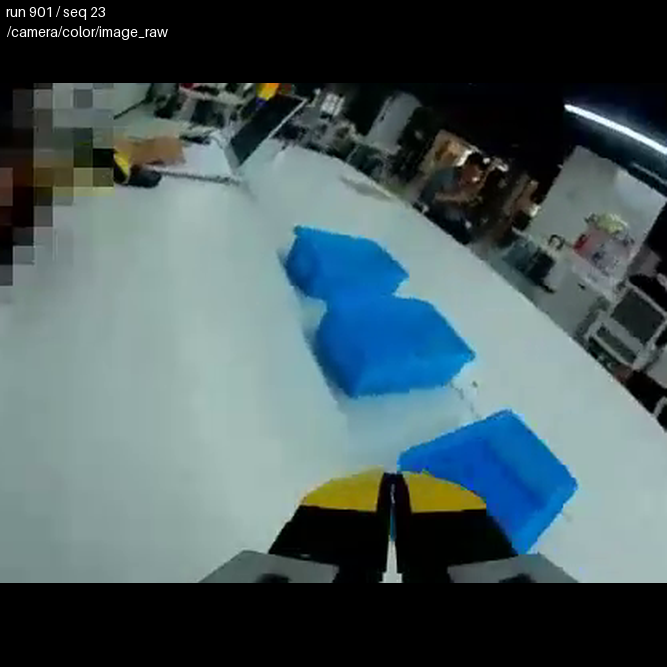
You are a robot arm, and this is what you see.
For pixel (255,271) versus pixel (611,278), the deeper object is pixel (611,278).
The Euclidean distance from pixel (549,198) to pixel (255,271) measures 472.7 cm.
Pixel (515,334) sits 66.1 cm from the camera.
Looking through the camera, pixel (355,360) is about 34.6 cm away.
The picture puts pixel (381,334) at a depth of 44.9 cm.
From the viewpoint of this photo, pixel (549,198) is 369.1 cm away.
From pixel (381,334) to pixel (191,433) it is 27.8 cm.
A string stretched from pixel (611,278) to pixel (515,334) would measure 323.6 cm.
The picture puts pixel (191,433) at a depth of 25.5 cm.
